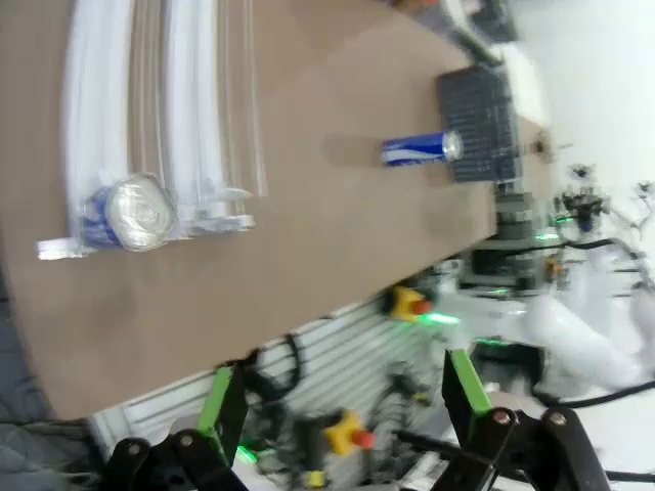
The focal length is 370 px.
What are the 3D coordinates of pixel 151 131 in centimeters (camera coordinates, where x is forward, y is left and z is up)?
(34.8, 19.6, 14.4)

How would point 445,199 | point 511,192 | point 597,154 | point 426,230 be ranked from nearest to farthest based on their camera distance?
1. point 426,230
2. point 445,199
3. point 511,192
4. point 597,154

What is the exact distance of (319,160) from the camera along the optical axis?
21.30 inches

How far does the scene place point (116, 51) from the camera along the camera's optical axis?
30.0 centimetres

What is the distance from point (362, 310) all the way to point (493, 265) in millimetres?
2364

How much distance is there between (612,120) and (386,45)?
444.7cm

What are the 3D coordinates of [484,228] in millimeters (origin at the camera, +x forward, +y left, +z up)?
(1053, -455, 109)

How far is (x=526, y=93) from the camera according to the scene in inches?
96.37

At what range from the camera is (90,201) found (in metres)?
0.302

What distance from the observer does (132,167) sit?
337 mm

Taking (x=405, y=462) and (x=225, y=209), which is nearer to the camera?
(x=225, y=209)

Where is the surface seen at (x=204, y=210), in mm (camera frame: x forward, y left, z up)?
(398, 147, 62)

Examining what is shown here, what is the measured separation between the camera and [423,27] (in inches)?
31.30

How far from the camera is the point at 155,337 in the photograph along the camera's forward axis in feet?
1.201

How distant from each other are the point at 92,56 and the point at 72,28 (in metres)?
0.046

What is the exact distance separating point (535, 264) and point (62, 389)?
2.901 metres

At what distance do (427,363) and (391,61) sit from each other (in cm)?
81.9

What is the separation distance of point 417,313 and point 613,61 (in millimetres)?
4663

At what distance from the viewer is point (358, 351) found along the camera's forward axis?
83.9cm

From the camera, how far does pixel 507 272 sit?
9.128ft

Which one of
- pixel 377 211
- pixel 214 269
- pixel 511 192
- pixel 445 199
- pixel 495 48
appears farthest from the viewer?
pixel 511 192

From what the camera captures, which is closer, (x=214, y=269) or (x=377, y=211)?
(x=214, y=269)

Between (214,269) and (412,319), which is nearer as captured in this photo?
(214,269)
